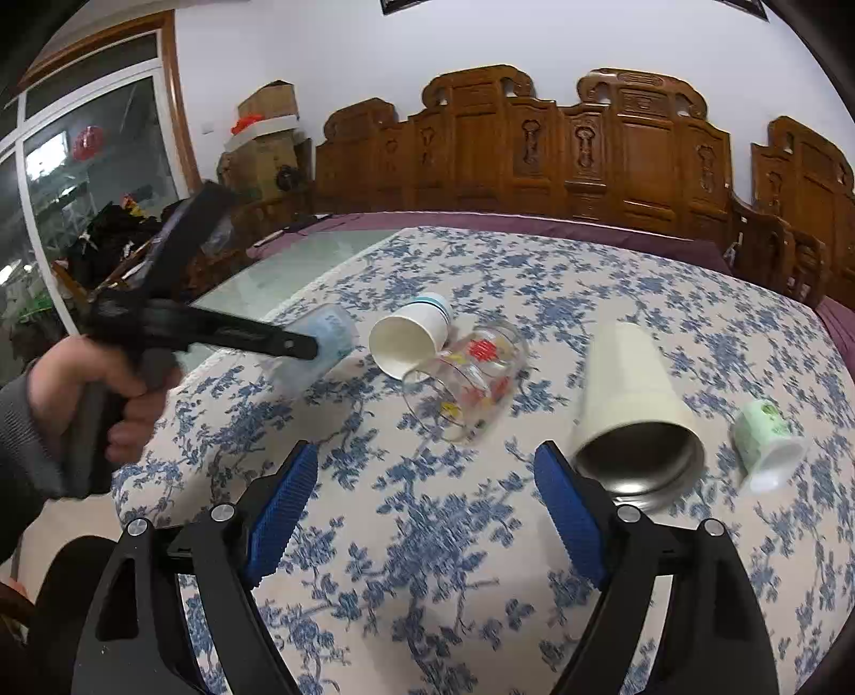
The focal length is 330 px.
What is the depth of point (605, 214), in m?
1.00
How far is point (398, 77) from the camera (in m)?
1.17
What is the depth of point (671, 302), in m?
0.37
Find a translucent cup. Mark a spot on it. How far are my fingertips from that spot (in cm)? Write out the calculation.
Where the fingertips would meet: pixel (428, 451), depth ≈ 12.9 cm
Translucent cup: pixel (458, 389), depth ≈ 23.0 cm
Ahead = object depth - fingertip depth = 23.0 - 12.9 = 10.1 cm
Right of the fingertips ≈ 2.2 cm
Down from the fingertips ≈ -1.6 cm
Distance = √(ahead² + right² + down²) = √(10.1² + 2.2² + (-1.6)²) = 10.5 cm
